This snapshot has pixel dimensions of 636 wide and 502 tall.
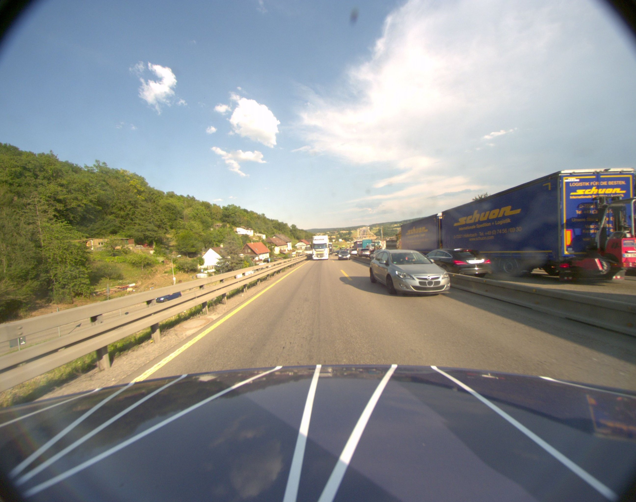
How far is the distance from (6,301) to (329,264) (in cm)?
3645

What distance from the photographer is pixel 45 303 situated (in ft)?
101

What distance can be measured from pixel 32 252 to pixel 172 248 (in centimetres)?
3998

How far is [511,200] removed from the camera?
9.97 m

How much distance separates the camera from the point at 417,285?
24.1 ft

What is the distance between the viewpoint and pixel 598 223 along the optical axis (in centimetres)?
778

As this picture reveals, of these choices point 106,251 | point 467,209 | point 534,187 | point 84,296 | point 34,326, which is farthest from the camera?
point 106,251

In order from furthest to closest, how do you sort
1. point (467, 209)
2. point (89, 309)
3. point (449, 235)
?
point (89, 309)
point (449, 235)
point (467, 209)

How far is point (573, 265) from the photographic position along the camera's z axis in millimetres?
7719

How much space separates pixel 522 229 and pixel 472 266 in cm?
281

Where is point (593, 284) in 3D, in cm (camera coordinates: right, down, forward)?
(1025, 118, 833)

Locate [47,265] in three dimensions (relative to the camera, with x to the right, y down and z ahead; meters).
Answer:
(-36.50, 1.61, 29.98)

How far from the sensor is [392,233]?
49.0 m

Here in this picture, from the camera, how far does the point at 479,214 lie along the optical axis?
1202 cm

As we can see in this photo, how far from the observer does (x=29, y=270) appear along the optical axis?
27.1 m

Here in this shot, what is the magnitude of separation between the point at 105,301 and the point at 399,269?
45.6m

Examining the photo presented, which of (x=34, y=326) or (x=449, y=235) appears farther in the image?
(x=34, y=326)

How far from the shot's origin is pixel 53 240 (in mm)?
30885

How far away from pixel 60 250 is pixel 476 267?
48176 millimetres

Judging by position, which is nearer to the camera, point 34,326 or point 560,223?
point 560,223

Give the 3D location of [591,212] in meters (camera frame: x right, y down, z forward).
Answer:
(9.63, -1.46, 7.88)

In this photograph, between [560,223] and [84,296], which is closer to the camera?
[560,223]

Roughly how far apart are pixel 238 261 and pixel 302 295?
5507 centimetres
